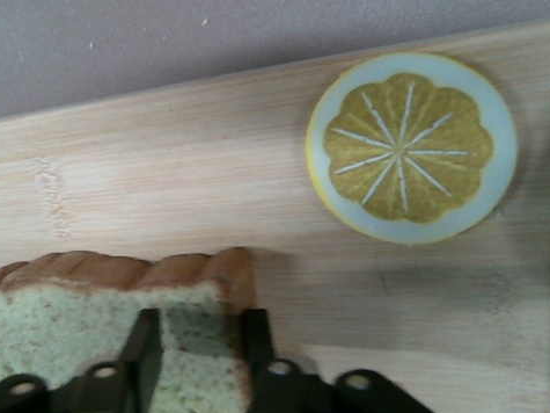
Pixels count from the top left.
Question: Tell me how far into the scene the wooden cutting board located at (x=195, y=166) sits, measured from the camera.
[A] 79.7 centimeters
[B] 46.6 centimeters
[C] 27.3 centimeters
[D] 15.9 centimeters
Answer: D

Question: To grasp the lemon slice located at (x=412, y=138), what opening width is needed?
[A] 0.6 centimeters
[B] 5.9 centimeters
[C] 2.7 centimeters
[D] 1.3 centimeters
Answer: B

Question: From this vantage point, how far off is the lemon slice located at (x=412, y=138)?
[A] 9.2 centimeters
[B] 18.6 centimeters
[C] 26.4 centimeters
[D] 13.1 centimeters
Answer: D

